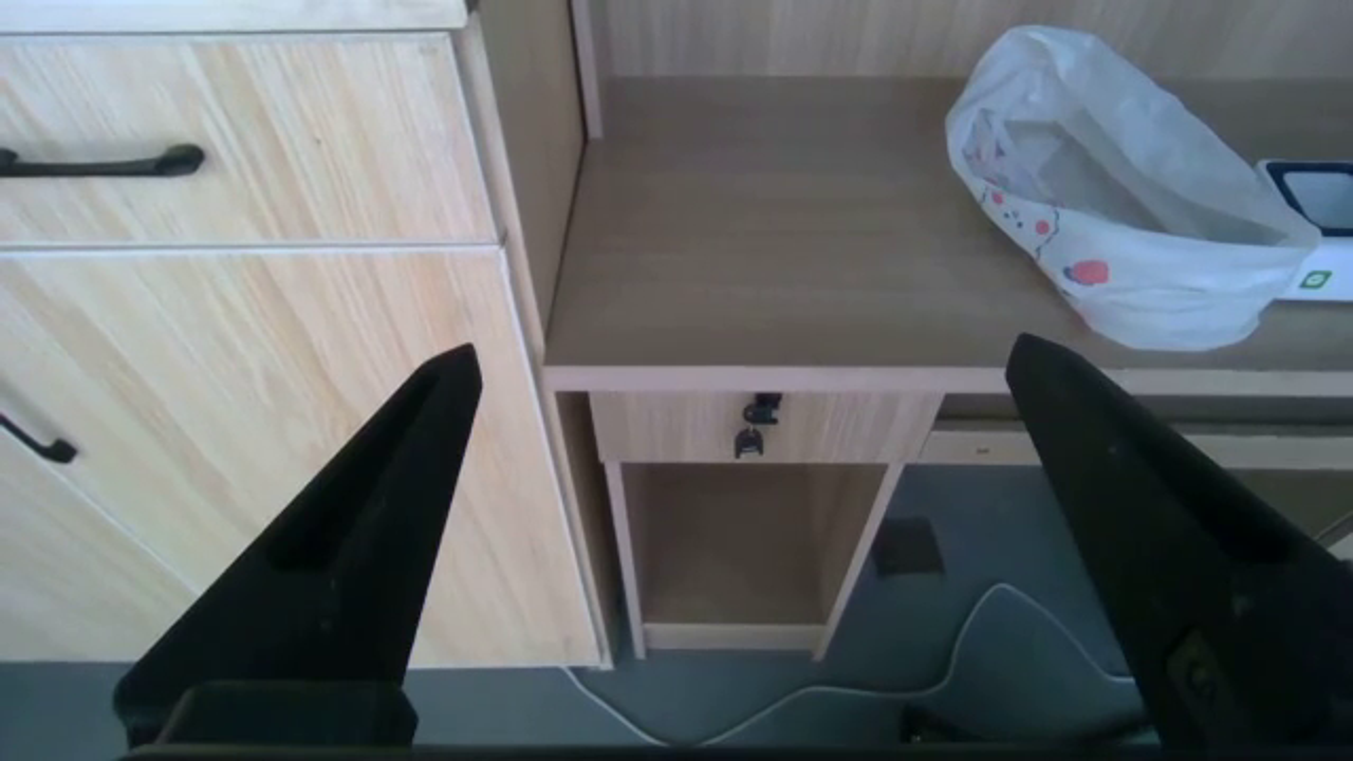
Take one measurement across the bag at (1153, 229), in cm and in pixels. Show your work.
Actual size ~ 34.4 cm
Endpoints: (977, 63), (1255, 326)
Size in pixels = sqrt((1255 - 977)**2 + (326 - 63)**2) = 383 px
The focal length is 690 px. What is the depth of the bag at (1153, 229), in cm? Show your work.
Distance from the camera = focal length * actual size / size in pixels = 690 * 34.4 / 383 = 62.0 cm
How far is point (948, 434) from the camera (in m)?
0.62
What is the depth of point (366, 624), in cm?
9.0
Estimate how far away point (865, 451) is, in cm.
64.0
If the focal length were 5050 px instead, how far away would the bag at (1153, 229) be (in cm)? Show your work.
Distance from the camera = focal length * actual size / size in pixels = 5050 * 34.4 / 383 = 453.6 cm
